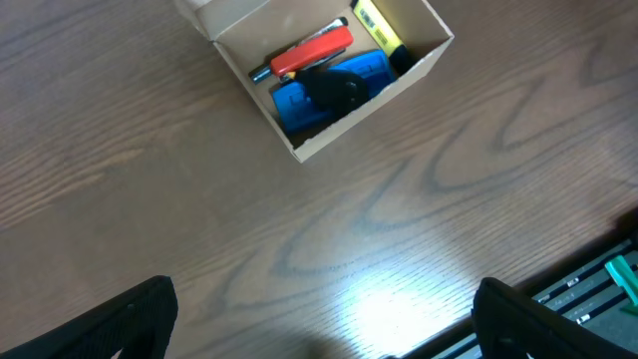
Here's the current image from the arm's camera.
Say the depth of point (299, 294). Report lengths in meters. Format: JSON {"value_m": 0.391}
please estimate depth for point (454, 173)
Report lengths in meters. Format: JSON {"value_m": 0.395}
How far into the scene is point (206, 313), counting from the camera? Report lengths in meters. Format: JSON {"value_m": 0.394}
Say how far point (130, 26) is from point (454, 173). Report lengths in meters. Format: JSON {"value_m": 0.458}
